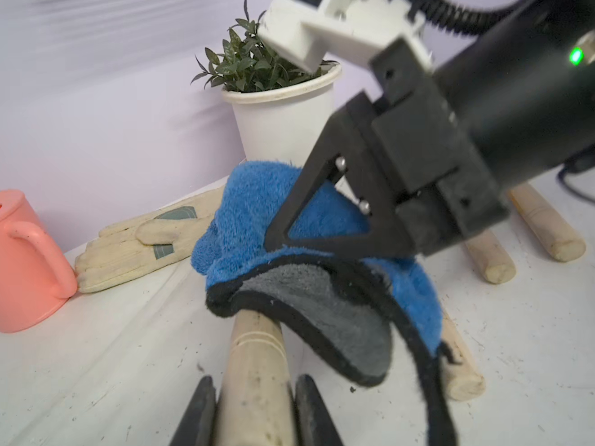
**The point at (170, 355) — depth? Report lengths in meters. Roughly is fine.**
Estimated at 0.26 meters.

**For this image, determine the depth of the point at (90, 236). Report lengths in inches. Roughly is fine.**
It's roughly 18 inches from the lens.

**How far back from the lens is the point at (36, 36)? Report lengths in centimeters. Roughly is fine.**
33 centimeters or so.

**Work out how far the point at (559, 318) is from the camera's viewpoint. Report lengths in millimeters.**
Approximately 253 millimeters.

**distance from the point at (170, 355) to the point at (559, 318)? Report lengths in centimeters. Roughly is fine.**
Just about 31 centimeters.

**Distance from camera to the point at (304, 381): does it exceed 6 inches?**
no

